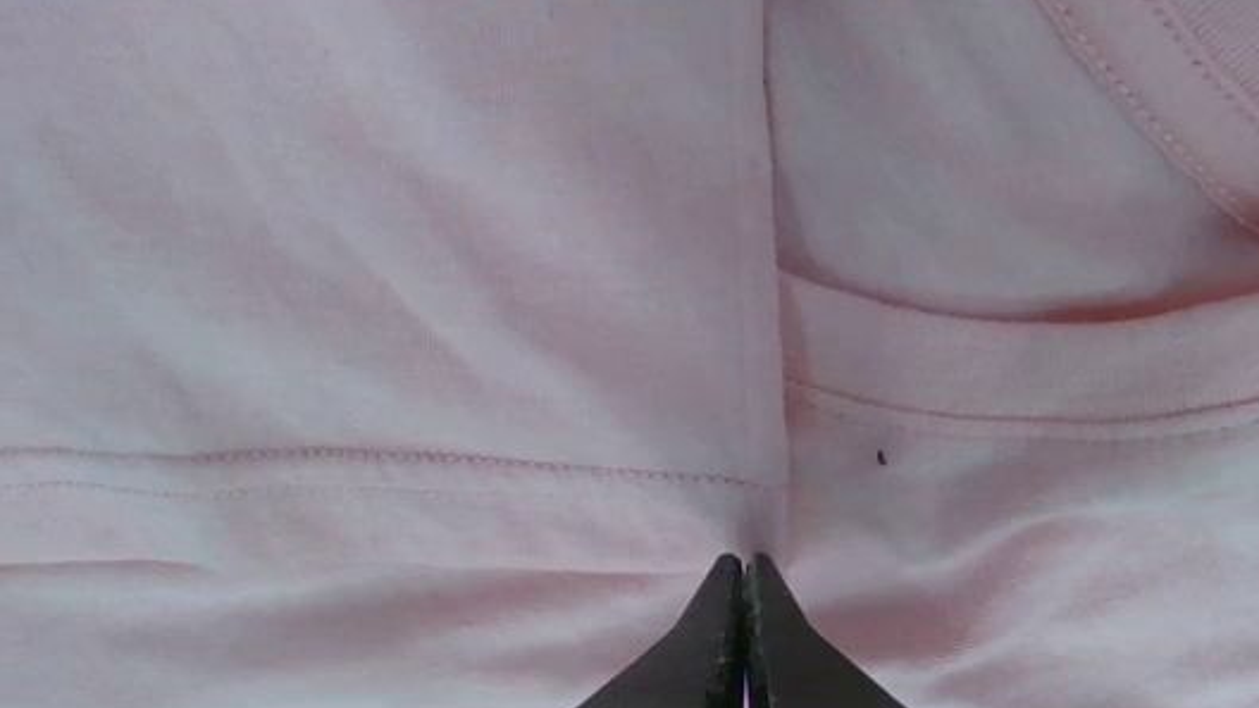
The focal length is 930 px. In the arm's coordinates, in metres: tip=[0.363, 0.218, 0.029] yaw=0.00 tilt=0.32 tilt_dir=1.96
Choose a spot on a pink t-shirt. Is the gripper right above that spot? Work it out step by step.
Pink t-shirt: at (490, 261)
Where the gripper would land: (750, 566)
Gap right in the picture ≈ -0.035 m
Gap up in the picture ≈ 0.052 m
Picture right, in the arm's axes = (cos(yaw), sin(yaw)) = (cos(0.00), sin(0.00)) = (1.000, 0.000)
Picture up, in the arm's axes = (-sin(yaw), cos(yaw)) = (0.000, 1.000)
Move = gap right × picture right + gap up × picture up = -0.035 × (1.000, 0.000) + 0.052 × (0.000, 1.000) = (-0.035, 0.052) m
Target = tip + move = (0.363, 0.218) + (-0.035, 0.052) = (0.328, 0.270) m
Length of the move = √((-0.035)² + 0.052²) = 0.063 m
Lined up (within 0.02 m)? 0.063 ≥ 0.02, so no
